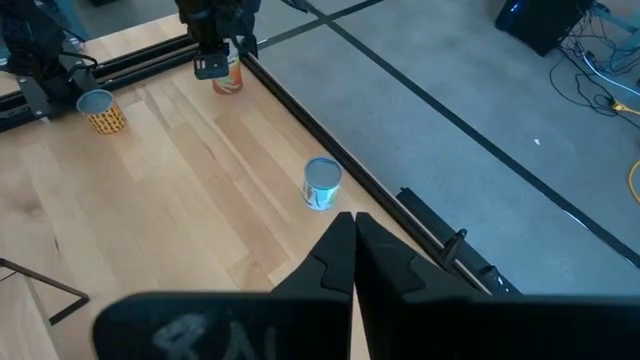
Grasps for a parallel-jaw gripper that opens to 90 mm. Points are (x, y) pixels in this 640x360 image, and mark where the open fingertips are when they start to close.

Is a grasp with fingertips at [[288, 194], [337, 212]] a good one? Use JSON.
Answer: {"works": false, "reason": "slips"}

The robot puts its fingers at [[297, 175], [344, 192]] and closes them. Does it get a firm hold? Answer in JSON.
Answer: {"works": true}

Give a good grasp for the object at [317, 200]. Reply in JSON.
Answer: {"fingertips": [[297, 177], [344, 186]]}

